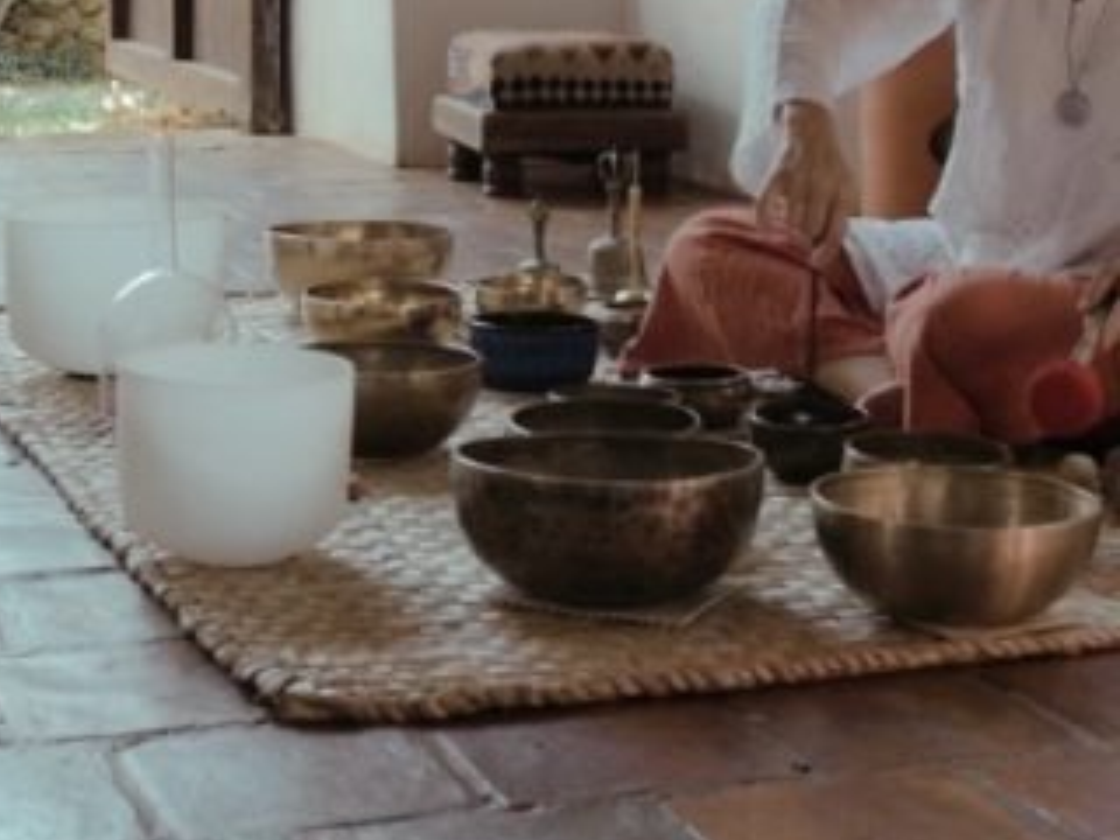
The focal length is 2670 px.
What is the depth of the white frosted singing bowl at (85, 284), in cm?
282.2
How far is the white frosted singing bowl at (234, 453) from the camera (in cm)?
209.0
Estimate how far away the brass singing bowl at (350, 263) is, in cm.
325.2
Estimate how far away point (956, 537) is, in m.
1.970
